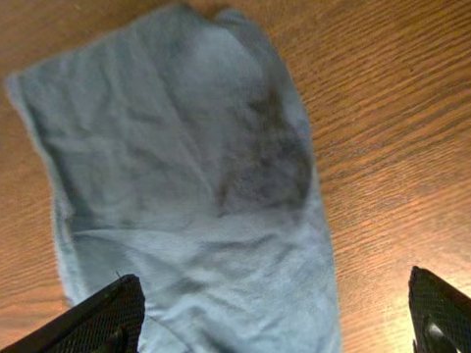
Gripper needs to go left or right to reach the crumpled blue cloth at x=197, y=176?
Left

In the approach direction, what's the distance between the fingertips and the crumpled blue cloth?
10.0 cm

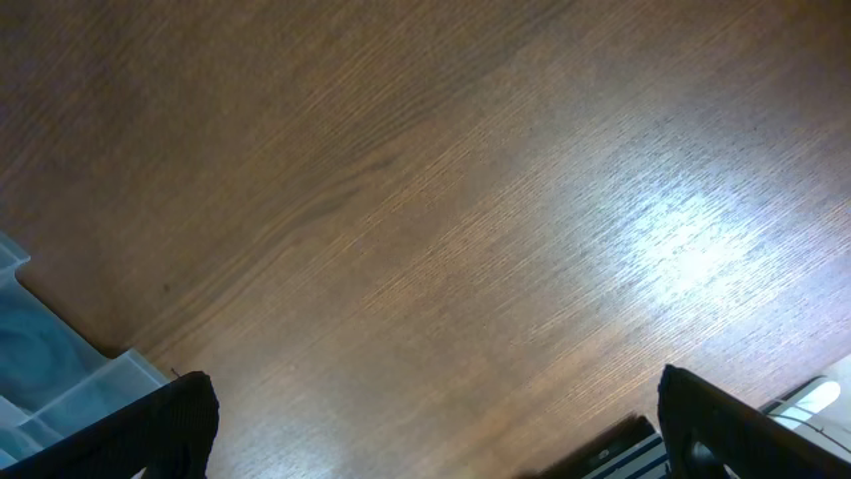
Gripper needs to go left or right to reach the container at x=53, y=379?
Left

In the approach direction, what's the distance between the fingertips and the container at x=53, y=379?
19.0 cm

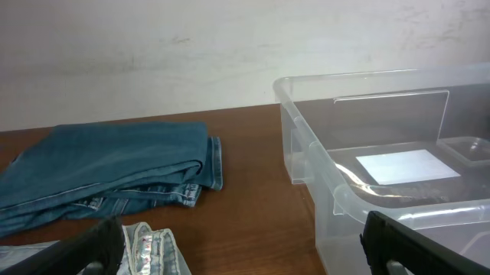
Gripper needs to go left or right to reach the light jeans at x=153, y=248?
Left

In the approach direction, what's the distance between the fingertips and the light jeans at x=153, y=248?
8.9 cm

